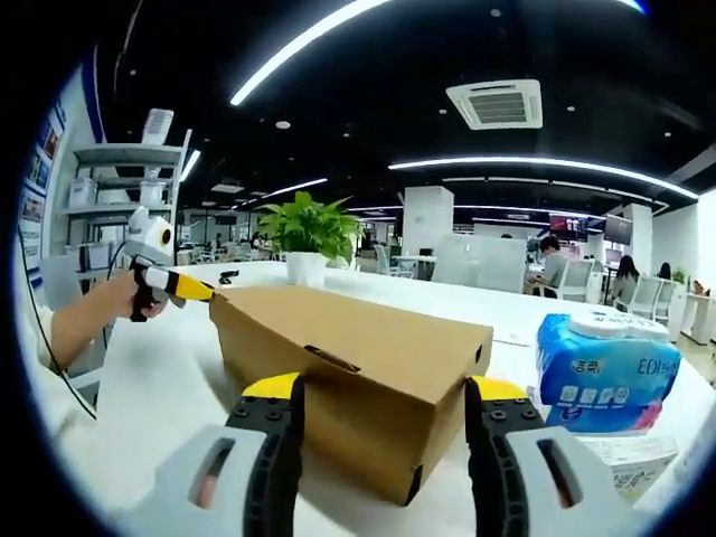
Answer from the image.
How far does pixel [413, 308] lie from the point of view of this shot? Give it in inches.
Depth: 25.0 inches.
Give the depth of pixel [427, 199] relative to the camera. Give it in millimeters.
The depth is 5564 millimeters.
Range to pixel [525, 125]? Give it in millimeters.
The camera is 1958 millimeters from pixel [525, 125].
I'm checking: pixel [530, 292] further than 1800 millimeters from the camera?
yep
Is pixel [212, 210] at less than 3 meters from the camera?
nope
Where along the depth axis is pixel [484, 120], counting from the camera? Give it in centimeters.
I'd say 211.6 centimeters.
